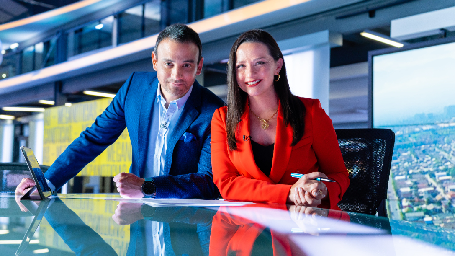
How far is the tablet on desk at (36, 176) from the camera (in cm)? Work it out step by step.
Edge pixels: (23, 146), (23, 199)
True size ≈ 20.4 cm
Size in pixels = 199 − 146 = 53 px
Focal length ≈ 370 px
Distance from the camera = focal length × true size ÷ size in pixels = 370 × 20.4 ÷ 53 = 142.4 cm
